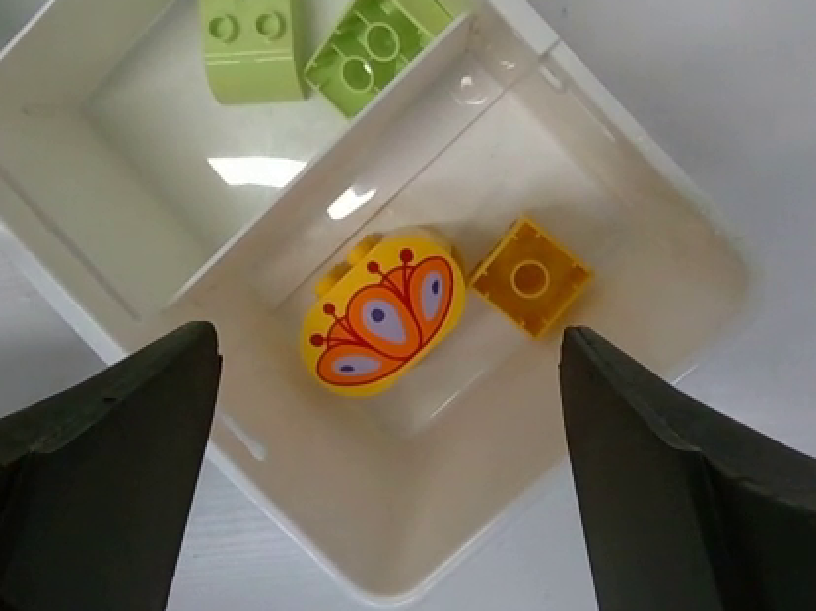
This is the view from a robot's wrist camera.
If paint floods the photo upward from the bottom, does the studs-up lime brick near (251,24) stay clear of it longer than the orange brick near (533,274)?
=> yes
Someone behind the camera is looking at the studs-up lime brick near (251,24). Which way should they turn their head to see the angled lime brick near (379,38), right or left?
=> right
If the studs-up lime brick near (251,24) is nudged a bit to the left in the camera view, does the horizontal gap between it and the orange brick near (533,274) shrink?
=> no
If you had to nudge the orange brick near (533,274) out of the gripper's reach, which direction, right or left, in the camera frame would you nudge it?
=> right
